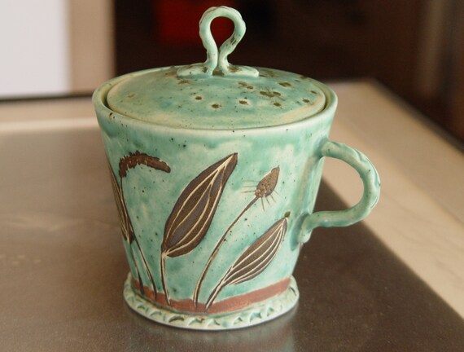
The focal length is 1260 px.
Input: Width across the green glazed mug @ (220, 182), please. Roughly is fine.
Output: 11cm
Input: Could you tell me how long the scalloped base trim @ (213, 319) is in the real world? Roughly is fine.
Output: 7cm
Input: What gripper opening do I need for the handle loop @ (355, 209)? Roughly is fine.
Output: 3cm
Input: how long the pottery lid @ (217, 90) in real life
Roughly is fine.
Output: 8cm
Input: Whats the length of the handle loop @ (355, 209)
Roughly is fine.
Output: 4cm
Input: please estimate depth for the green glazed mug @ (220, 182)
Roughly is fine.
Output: 48cm
